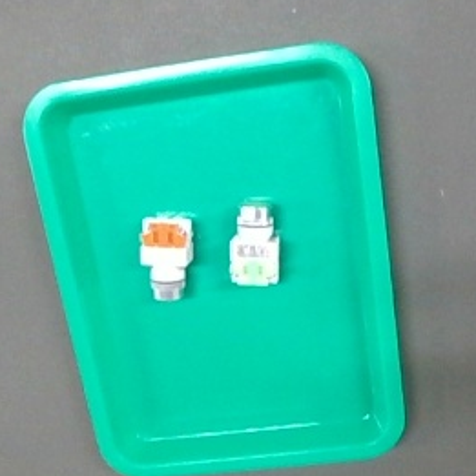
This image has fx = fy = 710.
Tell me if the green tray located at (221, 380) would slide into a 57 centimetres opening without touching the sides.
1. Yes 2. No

1. Yes

